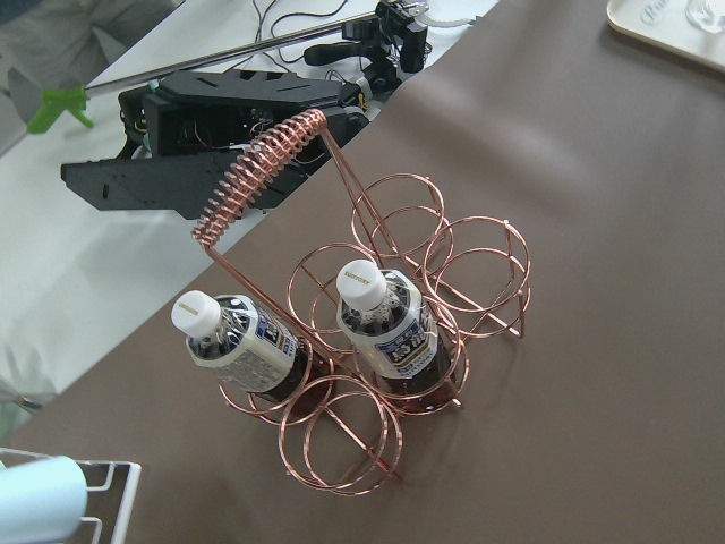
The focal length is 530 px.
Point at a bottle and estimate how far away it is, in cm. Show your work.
Position in the image: (383, 314)
Edges: (358, 350), (422, 300)
Apparent span = sqrt((422 - 358)^2 + (350 - 300)^2) = 81 px
Actual span ≈ 5.7 cm
Distance from the camera = focal length * actual span / apparent span = 530 * 5.7 / 81 = 37.3 cm
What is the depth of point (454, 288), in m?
0.549
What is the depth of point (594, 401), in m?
0.465
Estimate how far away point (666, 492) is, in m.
0.421
